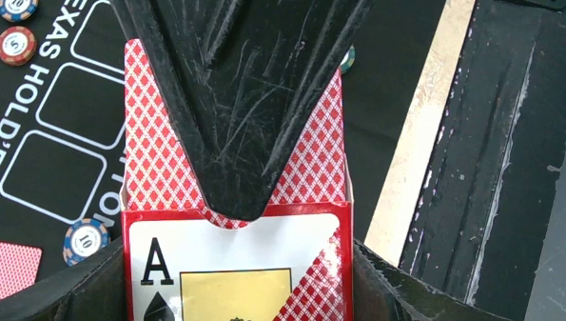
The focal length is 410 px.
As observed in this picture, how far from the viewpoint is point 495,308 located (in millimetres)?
353

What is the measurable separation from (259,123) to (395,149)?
329 millimetres

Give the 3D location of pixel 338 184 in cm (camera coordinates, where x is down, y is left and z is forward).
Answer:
(0.7, -1.5, 11.4)

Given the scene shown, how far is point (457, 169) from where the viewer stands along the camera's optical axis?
0.387 m

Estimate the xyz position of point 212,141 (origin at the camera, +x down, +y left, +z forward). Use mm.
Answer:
(-4, 15, 84)

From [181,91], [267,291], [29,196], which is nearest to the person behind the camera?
[181,91]

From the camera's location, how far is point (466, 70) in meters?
0.412

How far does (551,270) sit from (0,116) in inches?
21.33

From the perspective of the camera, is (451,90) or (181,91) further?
(451,90)

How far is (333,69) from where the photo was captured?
8.4 cm

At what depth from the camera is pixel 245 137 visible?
0.085m

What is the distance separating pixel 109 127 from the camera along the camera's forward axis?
399 mm

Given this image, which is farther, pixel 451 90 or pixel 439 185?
pixel 451 90

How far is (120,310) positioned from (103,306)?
1.3cm

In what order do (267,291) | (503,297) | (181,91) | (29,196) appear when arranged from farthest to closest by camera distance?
(29,196), (503,297), (267,291), (181,91)

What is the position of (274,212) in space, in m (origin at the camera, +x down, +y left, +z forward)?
(0.014, 0.002, 0.111)

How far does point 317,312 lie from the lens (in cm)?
11.0

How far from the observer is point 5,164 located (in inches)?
15.34

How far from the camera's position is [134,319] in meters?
0.108

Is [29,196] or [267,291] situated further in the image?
[29,196]

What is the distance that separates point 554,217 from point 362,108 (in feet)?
0.643

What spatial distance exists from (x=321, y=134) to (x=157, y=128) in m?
0.047

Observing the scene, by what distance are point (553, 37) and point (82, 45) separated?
47.8 centimetres
